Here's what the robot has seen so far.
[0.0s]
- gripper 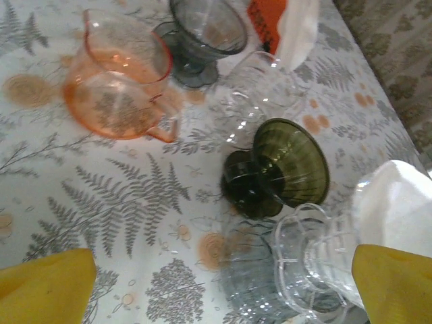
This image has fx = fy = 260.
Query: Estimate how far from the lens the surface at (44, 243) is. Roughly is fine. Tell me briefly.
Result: The surface at (44, 243) sits about 0.22m away.
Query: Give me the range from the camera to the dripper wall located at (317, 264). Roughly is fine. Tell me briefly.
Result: I'd estimate 0.19m.
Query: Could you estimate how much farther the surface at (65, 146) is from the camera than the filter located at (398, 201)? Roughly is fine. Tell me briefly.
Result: Around 0.11m deeper.
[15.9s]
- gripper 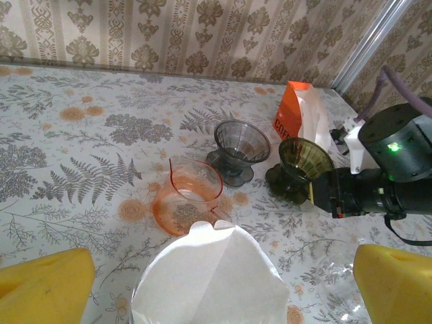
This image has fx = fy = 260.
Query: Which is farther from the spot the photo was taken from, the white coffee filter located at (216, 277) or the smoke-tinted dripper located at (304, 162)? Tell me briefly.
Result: The smoke-tinted dripper is deeper.
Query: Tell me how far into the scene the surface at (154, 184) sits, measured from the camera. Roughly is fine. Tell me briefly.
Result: Approximately 0.44m.
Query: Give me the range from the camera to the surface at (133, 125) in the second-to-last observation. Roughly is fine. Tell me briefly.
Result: 0.28m, roughly.
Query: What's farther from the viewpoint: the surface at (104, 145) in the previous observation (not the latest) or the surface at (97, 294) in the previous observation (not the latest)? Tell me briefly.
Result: The surface at (104, 145) in the previous observation (not the latest), I'd say.
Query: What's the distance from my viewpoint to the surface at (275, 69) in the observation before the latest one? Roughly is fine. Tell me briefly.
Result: The depth is 0.47m.
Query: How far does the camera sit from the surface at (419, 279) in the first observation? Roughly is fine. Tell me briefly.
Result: Its depth is about 0.07m.
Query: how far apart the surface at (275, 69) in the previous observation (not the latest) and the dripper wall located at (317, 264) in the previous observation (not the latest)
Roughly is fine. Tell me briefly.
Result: Looks like 0.37m.
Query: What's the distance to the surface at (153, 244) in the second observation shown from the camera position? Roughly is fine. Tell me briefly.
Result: Maybe 0.37m.
